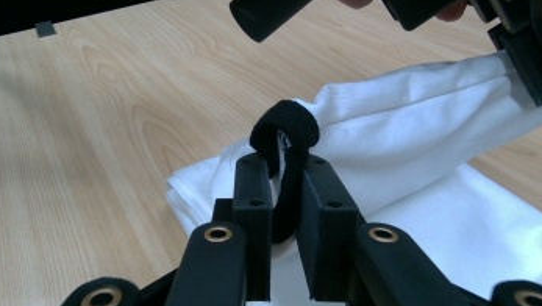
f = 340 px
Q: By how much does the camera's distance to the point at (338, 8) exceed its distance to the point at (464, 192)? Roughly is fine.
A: About 25 centimeters further away.
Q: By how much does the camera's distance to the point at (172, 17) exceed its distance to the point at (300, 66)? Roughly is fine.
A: About 10 centimeters further away.
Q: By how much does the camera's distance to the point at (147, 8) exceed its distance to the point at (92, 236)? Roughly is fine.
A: About 28 centimeters further away.
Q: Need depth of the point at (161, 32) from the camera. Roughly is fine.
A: Somewhere near 42 centimeters.
